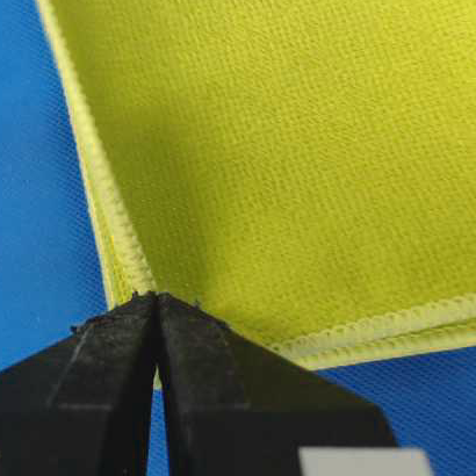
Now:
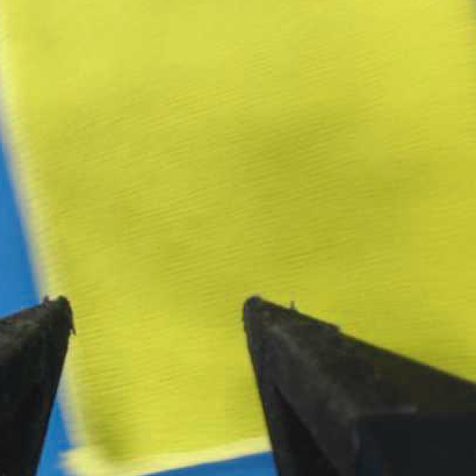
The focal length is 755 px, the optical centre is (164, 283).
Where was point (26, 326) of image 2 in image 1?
on the gripper
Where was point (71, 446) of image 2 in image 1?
hidden
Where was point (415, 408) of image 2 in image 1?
on the gripper
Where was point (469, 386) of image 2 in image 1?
on the gripper
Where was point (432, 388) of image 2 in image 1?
on the gripper
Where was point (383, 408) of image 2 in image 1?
on the gripper
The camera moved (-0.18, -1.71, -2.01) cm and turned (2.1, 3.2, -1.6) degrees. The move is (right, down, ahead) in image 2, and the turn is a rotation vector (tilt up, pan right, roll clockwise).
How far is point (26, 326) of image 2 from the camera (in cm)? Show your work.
Match in image 1: it moves with the camera, so can't triangulate
Depth ≈ 12.8 cm
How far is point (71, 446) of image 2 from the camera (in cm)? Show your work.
Match in image 1: hidden, so can't triangulate
Depth ≈ 23.9 cm
